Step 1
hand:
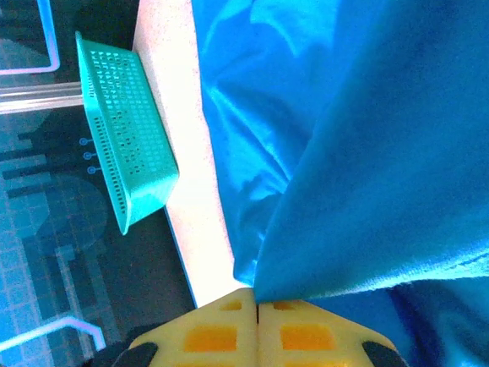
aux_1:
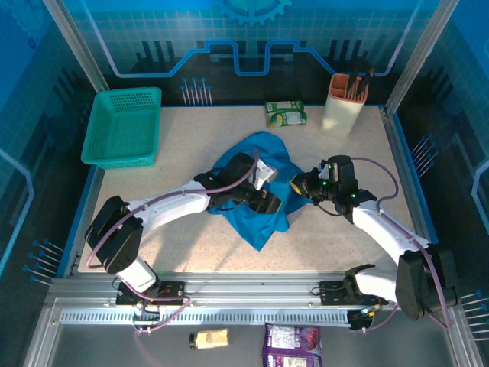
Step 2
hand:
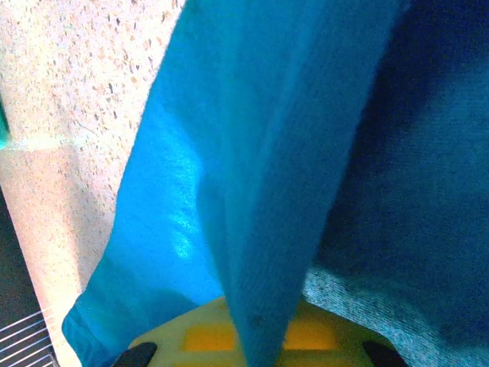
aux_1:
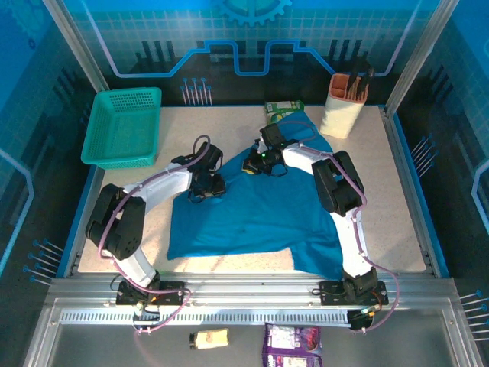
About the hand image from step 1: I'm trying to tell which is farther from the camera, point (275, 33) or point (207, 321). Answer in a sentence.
Seen from the camera, of point (275, 33) and point (207, 321) the further one is point (275, 33).
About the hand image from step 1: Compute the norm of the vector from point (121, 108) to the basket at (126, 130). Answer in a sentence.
The distance separating point (121, 108) and the basket at (126, 130) is roughly 0.045 m.
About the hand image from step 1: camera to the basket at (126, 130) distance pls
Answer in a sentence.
Seen from the camera, the basket at (126, 130) lies at a depth of 0.574 m.
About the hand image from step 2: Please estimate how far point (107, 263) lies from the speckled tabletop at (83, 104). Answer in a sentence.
The Euclidean distance from point (107, 263) to the speckled tabletop at (83, 104) measures 0.086 m.
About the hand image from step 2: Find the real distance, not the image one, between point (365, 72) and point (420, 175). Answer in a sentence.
As the crow flies, point (365, 72) to point (420, 175) is 0.023 m.
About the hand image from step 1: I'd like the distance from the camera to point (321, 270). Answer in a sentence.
The camera depth at point (321, 270) is 0.093 m.
